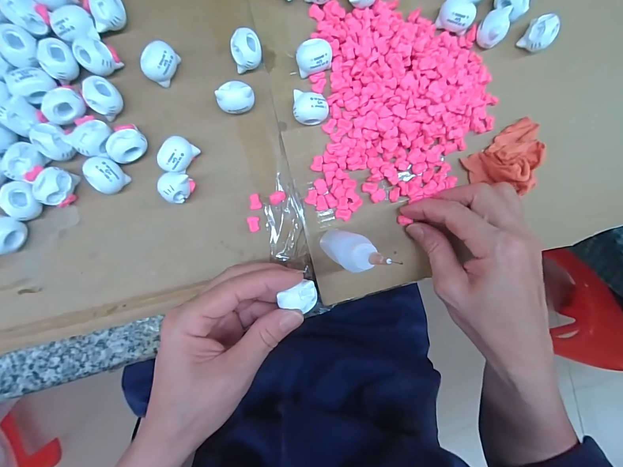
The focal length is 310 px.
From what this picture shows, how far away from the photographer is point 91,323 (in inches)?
9.02

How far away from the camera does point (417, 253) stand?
253 millimetres

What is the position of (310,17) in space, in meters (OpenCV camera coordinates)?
(-0.001, -0.163, 0.235)

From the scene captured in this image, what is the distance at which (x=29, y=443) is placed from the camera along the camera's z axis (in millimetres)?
835

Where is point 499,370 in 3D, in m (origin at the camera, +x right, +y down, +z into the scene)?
(0.126, 0.092, 0.209)

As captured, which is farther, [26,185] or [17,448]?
[17,448]

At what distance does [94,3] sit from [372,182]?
225 mm

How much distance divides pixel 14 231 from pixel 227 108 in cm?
16.7

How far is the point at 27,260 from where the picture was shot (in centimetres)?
22.4

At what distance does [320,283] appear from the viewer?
246 mm

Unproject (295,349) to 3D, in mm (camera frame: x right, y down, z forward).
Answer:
(-19, 138, 369)

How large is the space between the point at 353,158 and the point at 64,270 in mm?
227

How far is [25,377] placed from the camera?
9.12 inches

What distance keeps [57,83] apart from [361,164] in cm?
22.2

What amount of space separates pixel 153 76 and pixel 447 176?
23.2cm

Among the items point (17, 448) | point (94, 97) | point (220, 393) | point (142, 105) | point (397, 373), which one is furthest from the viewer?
point (17, 448)

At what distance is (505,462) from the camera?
27.6 cm

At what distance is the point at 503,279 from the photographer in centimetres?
18.7

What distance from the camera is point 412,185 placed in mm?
243

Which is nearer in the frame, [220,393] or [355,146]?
[220,393]

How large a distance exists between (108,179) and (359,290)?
0.20 metres

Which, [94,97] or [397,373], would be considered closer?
[94,97]

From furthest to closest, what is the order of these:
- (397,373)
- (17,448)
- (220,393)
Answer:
(17,448)
(397,373)
(220,393)
